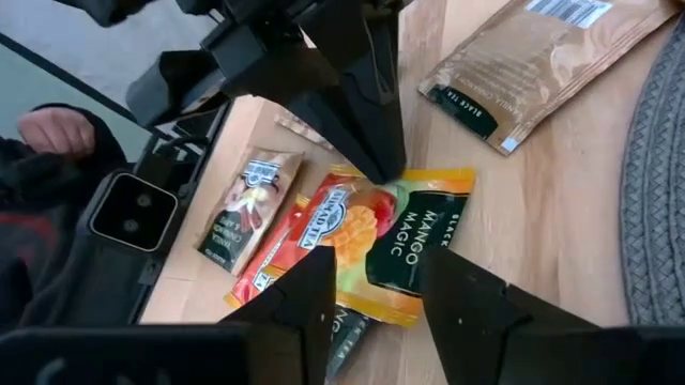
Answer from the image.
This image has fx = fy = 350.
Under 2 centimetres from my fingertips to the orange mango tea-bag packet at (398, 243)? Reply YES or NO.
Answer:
YES
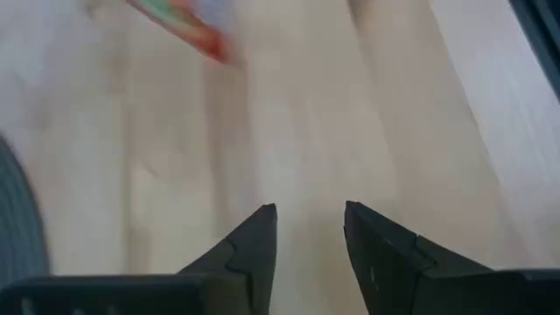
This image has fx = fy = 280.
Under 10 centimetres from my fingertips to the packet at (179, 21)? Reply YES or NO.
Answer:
NO
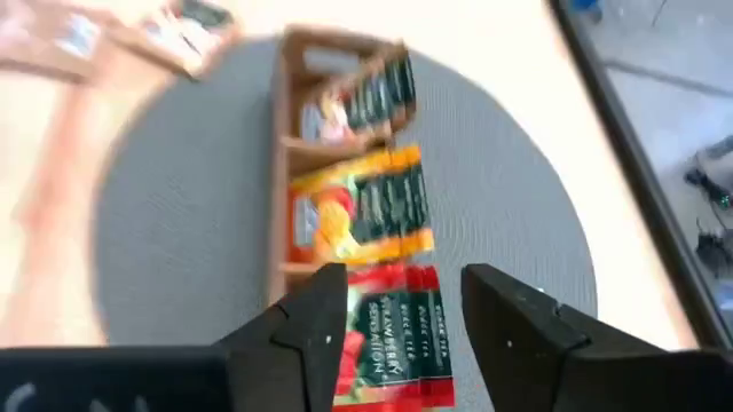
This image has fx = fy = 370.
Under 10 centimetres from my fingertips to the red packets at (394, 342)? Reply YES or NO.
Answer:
YES
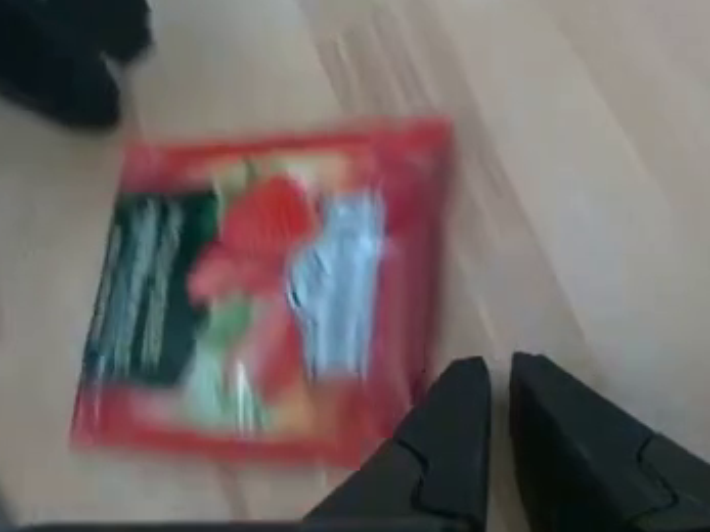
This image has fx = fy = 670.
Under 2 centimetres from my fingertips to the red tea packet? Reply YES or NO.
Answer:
NO
